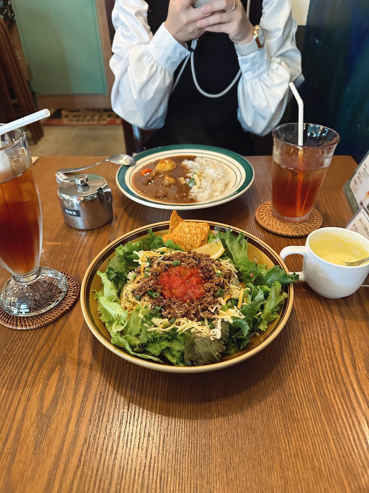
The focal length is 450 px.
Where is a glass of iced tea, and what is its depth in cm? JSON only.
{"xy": [299, 168], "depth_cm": 65.6}
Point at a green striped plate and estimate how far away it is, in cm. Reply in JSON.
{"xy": [207, 152], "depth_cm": 84.4}
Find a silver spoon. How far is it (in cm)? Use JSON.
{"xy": [110, 159], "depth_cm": 80.5}
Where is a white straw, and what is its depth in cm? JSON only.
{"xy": [300, 114], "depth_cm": 64.1}
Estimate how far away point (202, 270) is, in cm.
55.5
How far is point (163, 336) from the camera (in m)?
0.485
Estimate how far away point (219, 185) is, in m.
0.757
